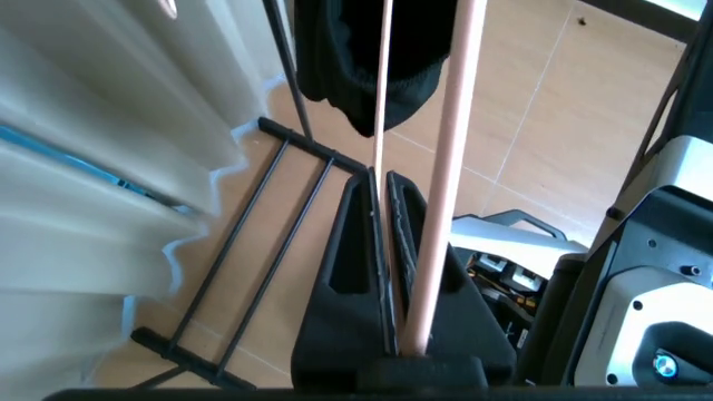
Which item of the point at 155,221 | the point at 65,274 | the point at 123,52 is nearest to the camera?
the point at 123,52

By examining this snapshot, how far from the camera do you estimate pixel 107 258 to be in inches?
33.88

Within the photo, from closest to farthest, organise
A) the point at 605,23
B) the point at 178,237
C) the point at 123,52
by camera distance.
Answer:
the point at 123,52 < the point at 178,237 < the point at 605,23

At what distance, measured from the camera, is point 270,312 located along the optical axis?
1131 mm

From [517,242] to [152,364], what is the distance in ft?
3.675

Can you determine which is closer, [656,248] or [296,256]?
[656,248]

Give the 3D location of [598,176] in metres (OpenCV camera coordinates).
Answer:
(0.838, -0.083, 1.233)

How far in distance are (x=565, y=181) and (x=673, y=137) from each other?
99.7cm

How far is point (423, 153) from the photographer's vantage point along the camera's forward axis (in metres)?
1.257

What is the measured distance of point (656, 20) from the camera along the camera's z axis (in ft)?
4.294

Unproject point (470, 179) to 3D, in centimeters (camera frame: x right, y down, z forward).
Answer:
(39.7, -7.1, 123.1)

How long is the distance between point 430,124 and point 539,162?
394 millimetres

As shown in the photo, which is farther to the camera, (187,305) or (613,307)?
(187,305)

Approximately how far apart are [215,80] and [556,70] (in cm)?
117.2

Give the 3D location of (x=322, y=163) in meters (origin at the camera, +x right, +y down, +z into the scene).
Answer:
(-0.104, -0.128, 1.244)

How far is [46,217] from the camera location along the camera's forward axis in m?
0.690

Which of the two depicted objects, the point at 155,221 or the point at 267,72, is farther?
the point at 267,72

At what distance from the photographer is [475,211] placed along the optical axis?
3.971 feet

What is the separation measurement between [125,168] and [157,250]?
1.486 ft

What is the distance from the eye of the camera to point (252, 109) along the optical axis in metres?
1.186

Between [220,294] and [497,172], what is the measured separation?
0.995 metres

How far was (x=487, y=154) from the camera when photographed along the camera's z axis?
125.0 cm

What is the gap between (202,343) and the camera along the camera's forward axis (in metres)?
1.111
